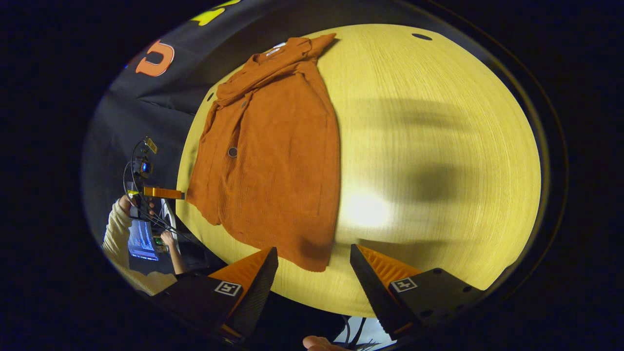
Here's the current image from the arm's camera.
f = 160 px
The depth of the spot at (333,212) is 168 millimeters.
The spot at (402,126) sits 148 millimeters from the camera.
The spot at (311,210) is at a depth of 178 millimeters.
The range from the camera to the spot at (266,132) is 239 millimeters.
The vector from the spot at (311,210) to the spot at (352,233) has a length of 55 millimeters.
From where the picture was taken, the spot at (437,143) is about 126 millimeters away.
